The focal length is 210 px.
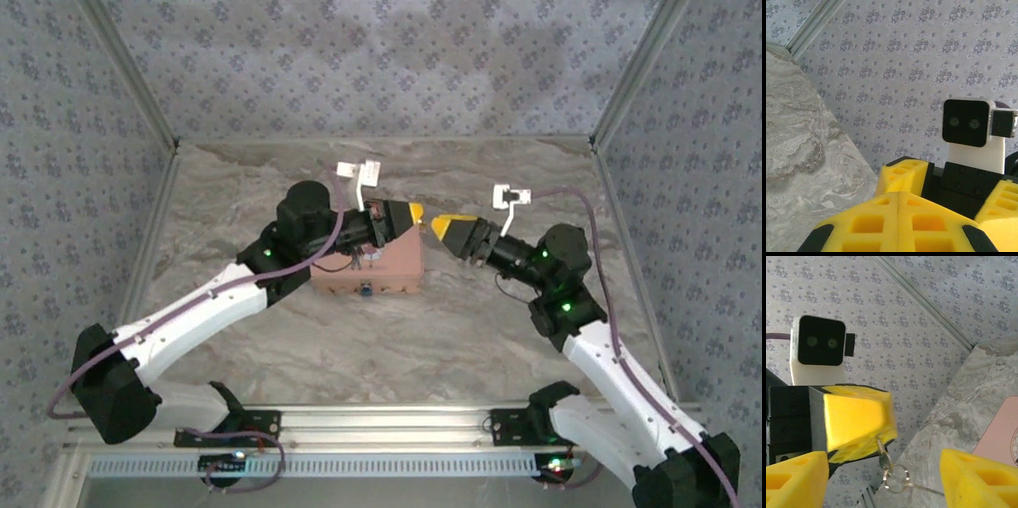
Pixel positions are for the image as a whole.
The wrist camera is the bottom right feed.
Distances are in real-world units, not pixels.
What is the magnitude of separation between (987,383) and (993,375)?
33 mm

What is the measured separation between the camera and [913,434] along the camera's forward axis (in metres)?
0.865

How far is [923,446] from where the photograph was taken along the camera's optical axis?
2.260 feet

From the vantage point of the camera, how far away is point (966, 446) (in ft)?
1.780

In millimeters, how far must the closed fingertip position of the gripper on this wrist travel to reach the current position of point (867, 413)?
26

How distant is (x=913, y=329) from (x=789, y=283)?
1.639ft

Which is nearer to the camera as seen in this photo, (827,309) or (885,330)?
(827,309)

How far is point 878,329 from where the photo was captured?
815mm

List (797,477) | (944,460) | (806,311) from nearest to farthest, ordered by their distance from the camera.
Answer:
1. (797,477)
2. (944,460)
3. (806,311)

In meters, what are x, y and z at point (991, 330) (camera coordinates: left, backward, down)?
(-0.374, -0.787, -0.195)

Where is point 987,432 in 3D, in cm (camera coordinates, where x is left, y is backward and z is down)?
(-18.5, -40.6, 9.8)

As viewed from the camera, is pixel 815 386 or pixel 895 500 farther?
pixel 895 500

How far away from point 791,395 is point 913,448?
634 mm

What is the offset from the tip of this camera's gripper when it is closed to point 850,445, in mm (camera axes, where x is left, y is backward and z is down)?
(20, -23, 1)

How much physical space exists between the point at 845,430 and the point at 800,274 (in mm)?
809

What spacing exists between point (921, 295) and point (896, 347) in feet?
0.796

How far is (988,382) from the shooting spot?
2.115 feet

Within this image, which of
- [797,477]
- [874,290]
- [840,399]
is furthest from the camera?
[874,290]

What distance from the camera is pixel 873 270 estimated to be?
2.661 feet

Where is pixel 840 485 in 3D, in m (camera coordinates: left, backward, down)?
(0.196, -0.769, 0.397)

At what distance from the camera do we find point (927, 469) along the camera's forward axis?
0.597 m

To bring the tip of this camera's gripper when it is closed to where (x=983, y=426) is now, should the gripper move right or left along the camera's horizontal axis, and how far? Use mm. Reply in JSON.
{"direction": "right", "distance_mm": 240}

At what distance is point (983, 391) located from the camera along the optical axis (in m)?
0.634

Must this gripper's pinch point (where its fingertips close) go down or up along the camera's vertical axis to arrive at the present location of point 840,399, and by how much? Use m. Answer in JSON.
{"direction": "up", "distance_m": 0.026}

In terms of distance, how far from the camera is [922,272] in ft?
2.496

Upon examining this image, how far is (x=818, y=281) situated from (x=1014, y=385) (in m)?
0.736
